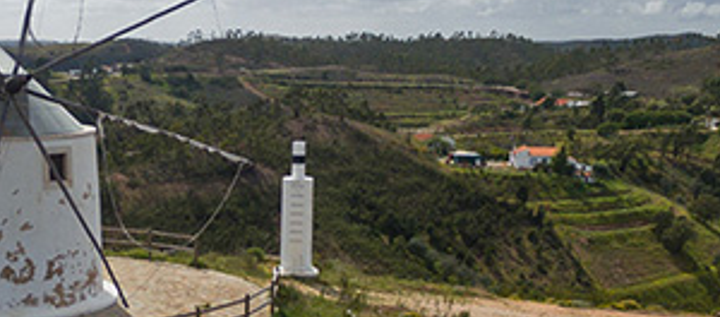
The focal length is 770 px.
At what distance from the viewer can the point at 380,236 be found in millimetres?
50338

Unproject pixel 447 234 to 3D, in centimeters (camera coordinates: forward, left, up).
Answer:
(5501, -593, -530)

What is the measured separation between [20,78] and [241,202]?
34729mm

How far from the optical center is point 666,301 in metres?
54.9

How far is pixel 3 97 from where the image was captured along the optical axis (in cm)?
1404

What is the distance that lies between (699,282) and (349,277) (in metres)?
43.3

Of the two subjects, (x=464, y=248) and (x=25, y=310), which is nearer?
(x=25, y=310)

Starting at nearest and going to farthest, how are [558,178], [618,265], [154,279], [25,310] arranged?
[25,310] → [154,279] → [618,265] → [558,178]

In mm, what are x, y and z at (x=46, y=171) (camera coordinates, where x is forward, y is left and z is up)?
(14484, 6180, -262)

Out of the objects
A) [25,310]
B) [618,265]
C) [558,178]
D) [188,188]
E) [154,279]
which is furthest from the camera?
[558,178]

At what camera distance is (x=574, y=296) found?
25.7m

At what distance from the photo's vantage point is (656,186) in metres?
78.7

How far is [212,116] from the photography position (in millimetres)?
64762

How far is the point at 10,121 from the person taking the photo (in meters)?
14.2

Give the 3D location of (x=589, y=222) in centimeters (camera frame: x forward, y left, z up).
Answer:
(6542, -1825, -518)

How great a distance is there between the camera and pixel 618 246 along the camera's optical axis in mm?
62990

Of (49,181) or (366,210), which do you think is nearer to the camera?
(49,181)

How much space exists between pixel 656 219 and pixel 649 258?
16.4 feet

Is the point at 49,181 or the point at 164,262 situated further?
the point at 164,262

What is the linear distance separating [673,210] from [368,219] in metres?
31.0

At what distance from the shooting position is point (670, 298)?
5578 centimetres

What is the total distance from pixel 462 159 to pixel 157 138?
32.6m

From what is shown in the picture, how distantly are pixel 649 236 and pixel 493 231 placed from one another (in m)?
15.1
